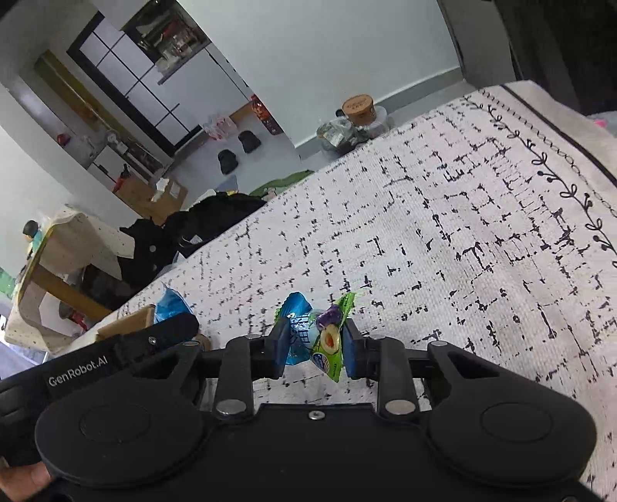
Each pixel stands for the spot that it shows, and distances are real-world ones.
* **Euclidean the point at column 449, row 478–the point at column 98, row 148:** 316 centimetres.
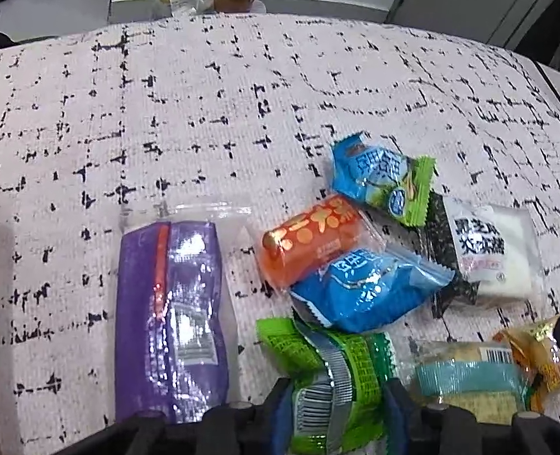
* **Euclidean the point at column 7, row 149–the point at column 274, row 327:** 19 centimetres.
